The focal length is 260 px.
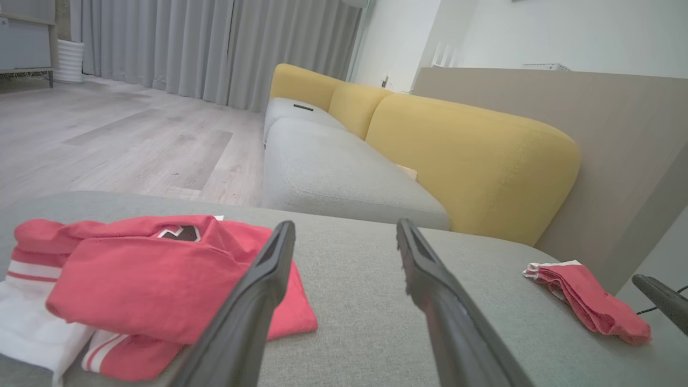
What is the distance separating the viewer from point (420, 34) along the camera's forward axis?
188.1 centimetres

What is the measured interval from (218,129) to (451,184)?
2029mm

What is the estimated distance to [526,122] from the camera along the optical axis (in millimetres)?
779

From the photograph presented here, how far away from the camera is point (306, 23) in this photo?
10.578 ft

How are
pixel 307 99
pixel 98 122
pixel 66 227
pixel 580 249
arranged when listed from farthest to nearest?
pixel 307 99
pixel 98 122
pixel 580 249
pixel 66 227

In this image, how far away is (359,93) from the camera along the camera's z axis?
196.3cm

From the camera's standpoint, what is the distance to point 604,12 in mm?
1034

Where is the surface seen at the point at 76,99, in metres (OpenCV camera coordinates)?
(-2.061, -0.815, 1.906)

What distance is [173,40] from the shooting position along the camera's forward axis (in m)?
2.901

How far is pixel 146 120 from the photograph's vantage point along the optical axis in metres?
1.922

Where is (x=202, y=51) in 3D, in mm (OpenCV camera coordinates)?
(-1680, -1824, 3032)

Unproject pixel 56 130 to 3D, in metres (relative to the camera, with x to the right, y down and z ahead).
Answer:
(-1.556, -0.404, 1.332)

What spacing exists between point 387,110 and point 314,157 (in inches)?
32.90

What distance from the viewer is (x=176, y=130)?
1.875m

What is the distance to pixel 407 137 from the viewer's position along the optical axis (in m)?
1.260

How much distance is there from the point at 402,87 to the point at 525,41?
0.843m

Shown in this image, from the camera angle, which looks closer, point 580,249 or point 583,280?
point 583,280

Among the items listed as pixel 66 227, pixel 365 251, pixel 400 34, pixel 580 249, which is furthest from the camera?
pixel 400 34

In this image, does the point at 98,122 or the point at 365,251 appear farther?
the point at 98,122

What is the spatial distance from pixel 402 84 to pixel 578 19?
42.69 inches

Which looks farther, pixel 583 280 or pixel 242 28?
pixel 242 28

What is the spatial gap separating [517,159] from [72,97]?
2975mm

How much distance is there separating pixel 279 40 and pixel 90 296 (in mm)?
3792
